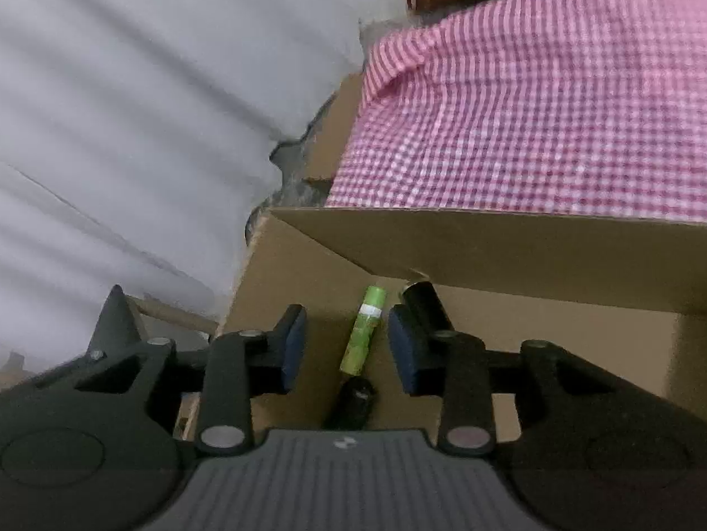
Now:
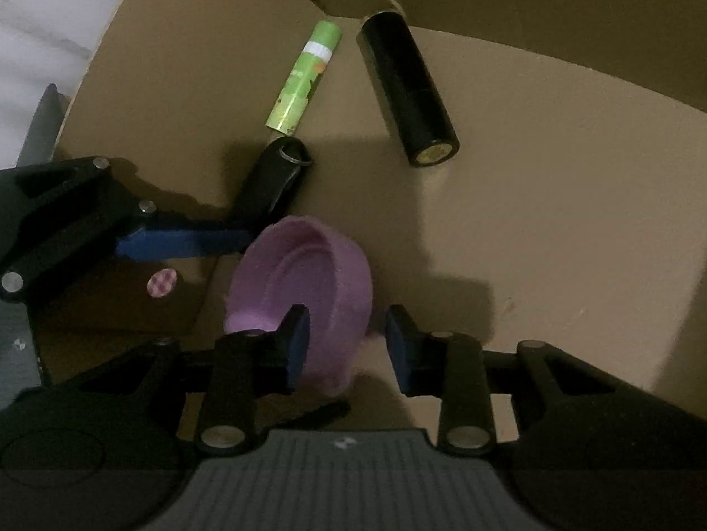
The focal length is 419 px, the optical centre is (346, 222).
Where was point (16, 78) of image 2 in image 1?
[77, 272]
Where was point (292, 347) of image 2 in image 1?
on the gripper
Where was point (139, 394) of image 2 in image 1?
on the gripper
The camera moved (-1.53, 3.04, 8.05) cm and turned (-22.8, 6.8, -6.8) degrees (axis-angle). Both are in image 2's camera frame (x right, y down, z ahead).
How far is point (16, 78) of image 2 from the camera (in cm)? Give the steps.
Match in image 1: (77, 272)
Lens distortion: too large to triangulate
Depth ≈ 69.7 cm
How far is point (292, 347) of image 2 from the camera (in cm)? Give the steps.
Match in image 1: it moves with the camera, so can't triangulate
Depth ≈ 10.3 cm
